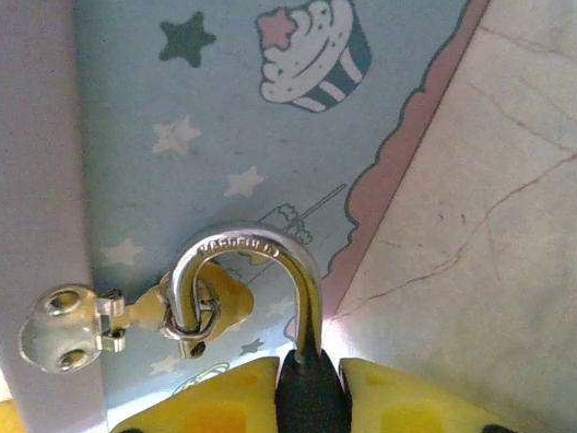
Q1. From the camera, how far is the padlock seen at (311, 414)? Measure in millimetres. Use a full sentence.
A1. The distance from the camera to the padlock seen at (311, 414) comes out to 75 millimeters.

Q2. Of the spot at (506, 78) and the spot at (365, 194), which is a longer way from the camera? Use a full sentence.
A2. Out of the spot at (506, 78) and the spot at (365, 194), the one further from the camera is the spot at (365, 194).

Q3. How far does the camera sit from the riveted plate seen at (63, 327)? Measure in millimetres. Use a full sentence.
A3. The estimated depth of the riveted plate seen at (63, 327) from the camera is 74 millimeters.

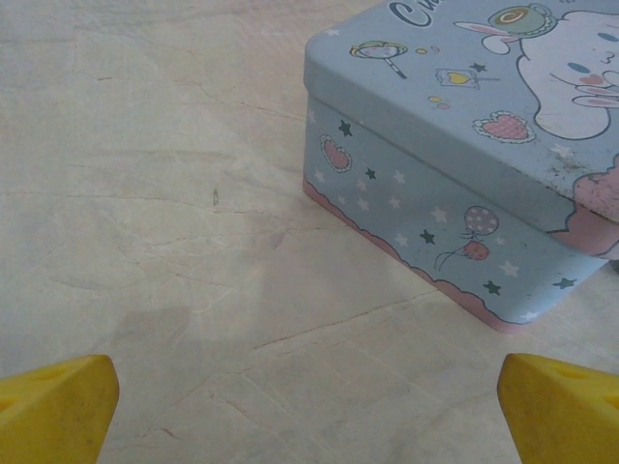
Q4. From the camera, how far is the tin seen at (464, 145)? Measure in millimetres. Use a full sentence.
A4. The distance from the camera to the tin seen at (464, 145) comes out to 114 millimeters.

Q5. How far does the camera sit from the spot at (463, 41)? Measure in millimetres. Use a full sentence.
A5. The estimated depth of the spot at (463, 41) from the camera is 149 millimeters.

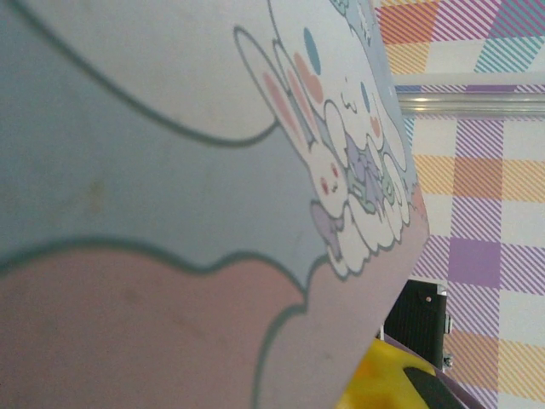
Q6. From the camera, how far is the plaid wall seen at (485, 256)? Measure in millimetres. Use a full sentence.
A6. The distance from the camera to the plaid wall seen at (485, 256) comes out to 648 millimeters.

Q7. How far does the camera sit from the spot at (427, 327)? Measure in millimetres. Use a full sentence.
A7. The estimated depth of the spot at (427, 327) from the camera is 456 millimeters.

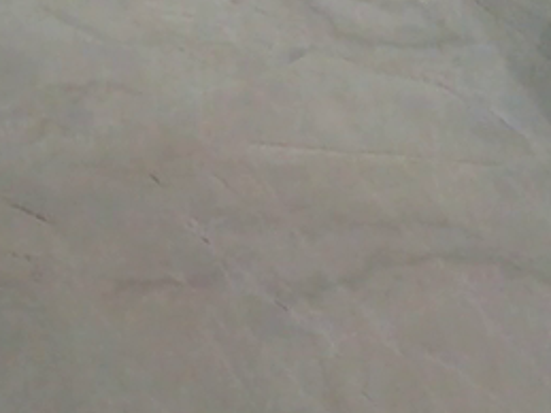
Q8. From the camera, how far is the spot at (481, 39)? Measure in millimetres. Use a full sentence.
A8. The distance from the camera to the spot at (481, 39) comes out to 373 millimeters.

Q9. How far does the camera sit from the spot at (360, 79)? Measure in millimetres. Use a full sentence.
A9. The estimated depth of the spot at (360, 79) from the camera is 336 millimeters.

